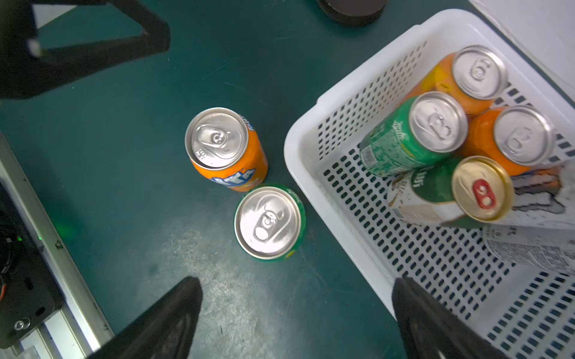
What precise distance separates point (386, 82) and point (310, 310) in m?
0.277

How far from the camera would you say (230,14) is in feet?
1.135

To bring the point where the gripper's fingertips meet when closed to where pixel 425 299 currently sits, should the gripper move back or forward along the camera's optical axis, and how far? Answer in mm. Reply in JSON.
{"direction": "back", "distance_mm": 18}

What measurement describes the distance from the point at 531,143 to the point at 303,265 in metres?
0.263

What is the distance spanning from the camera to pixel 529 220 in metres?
0.195

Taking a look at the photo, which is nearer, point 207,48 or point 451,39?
point 451,39

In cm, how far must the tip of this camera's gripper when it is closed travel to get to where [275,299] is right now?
19.7

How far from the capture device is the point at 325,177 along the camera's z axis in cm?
29.1

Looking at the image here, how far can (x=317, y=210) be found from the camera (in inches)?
7.17

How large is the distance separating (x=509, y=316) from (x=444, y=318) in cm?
30.9

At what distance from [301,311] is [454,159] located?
0.784 feet

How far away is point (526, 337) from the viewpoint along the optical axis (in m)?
0.225

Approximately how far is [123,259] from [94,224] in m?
0.062

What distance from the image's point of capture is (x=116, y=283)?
25.9 cm

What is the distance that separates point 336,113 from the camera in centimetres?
20.6

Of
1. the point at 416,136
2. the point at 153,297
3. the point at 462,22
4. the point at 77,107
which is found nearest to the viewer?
the point at 416,136

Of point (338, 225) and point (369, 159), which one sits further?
point (369, 159)

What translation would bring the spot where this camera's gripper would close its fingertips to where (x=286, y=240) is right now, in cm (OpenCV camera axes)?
(-0.5, -0.1, 7.0)

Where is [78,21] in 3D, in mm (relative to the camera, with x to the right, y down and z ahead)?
(-353, -235, 330)

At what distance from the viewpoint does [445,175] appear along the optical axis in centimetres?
18.4

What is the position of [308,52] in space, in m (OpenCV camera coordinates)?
(0.026, -0.193, 0.339)

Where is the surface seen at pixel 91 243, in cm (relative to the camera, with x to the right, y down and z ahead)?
(-26.9, 8.4, 26.7)

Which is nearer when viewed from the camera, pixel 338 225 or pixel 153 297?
pixel 338 225

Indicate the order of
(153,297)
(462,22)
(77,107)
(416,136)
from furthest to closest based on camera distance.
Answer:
(77,107)
(153,297)
(462,22)
(416,136)

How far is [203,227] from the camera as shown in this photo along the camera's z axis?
0.277 m

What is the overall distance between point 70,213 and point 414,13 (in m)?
0.622

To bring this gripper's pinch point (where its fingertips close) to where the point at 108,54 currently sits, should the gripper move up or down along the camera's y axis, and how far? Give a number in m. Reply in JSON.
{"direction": "up", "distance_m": 0.102}
